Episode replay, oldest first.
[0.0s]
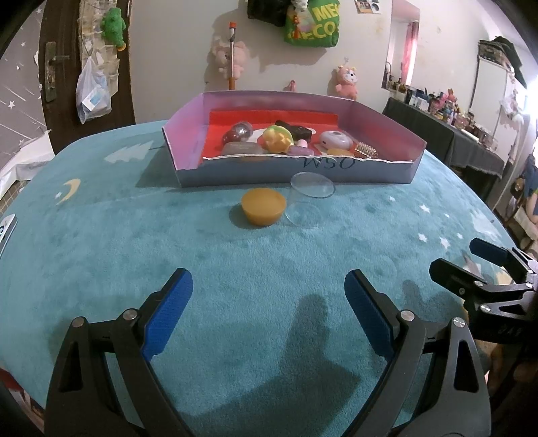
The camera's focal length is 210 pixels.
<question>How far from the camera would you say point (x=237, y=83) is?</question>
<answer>~108.7 cm</answer>
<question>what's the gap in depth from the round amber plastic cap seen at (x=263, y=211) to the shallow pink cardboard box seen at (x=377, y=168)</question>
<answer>~5.1 cm</answer>
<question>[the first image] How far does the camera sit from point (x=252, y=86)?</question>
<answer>~111.4 cm</answer>
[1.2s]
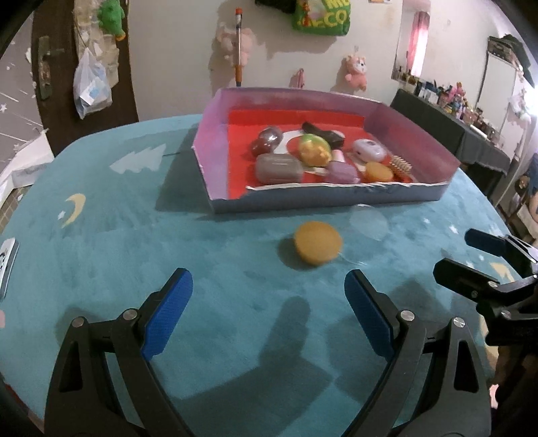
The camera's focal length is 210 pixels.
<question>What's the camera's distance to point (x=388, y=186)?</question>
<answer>~17.4 cm</answer>
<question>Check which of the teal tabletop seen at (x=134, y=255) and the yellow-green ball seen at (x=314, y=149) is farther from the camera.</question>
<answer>the yellow-green ball</answer>
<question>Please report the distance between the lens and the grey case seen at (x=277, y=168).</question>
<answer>~20.5 cm</answer>
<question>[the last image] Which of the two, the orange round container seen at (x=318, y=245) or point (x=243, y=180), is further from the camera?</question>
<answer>point (x=243, y=180)</answer>
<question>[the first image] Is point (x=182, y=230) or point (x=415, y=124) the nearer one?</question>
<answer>point (x=182, y=230)</answer>
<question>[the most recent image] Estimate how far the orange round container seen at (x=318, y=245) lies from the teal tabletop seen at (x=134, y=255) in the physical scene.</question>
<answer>~15.2 cm</answer>
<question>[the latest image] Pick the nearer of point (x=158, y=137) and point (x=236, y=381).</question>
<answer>point (x=236, y=381)</answer>
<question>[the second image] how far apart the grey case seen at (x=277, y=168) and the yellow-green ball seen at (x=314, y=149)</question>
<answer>~5.6 cm</answer>
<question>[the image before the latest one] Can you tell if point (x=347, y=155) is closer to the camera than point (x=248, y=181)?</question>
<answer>no</answer>
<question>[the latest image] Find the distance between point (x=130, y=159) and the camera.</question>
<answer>~25.5 cm</answer>
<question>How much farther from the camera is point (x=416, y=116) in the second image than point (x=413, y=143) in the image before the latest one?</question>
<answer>77.8 cm</answer>
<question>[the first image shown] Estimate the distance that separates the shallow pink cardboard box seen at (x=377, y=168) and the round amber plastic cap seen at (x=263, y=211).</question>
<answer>~15.0 cm</answer>
